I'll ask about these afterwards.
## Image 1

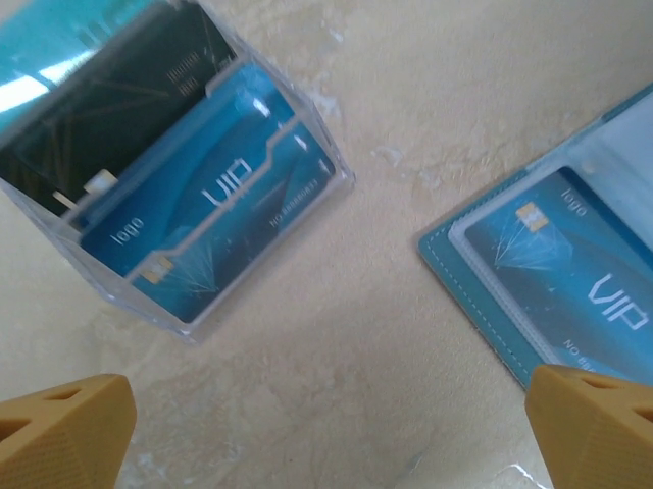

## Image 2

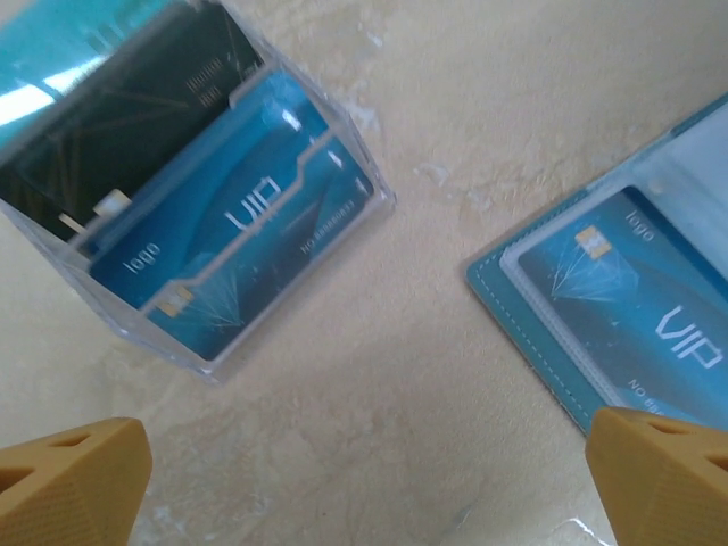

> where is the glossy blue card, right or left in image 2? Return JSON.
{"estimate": "left"}
